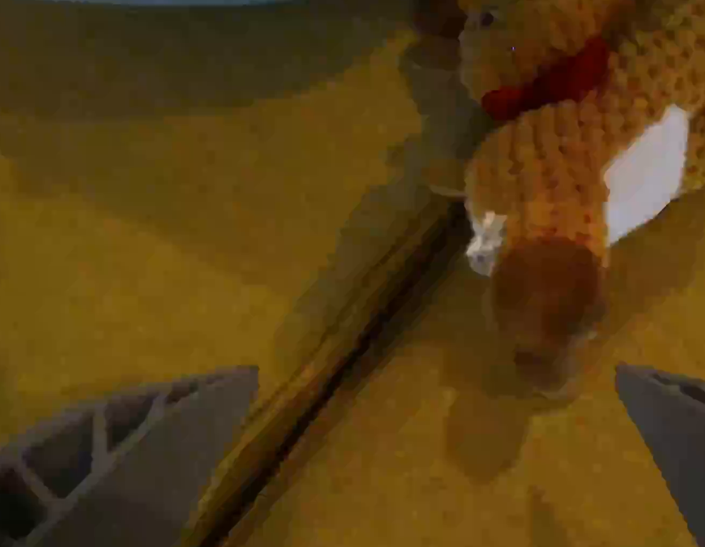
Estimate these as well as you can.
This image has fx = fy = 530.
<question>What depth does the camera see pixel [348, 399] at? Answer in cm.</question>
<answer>22.5 centimetres</answer>
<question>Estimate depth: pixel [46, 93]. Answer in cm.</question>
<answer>22.1 centimetres</answer>
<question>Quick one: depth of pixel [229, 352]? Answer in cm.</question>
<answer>21.2 centimetres</answer>
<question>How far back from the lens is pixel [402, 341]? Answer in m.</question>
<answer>0.222 metres</answer>
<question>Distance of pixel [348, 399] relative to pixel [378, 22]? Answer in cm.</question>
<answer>16.5 centimetres</answer>
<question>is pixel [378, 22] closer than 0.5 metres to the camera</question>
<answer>yep</answer>
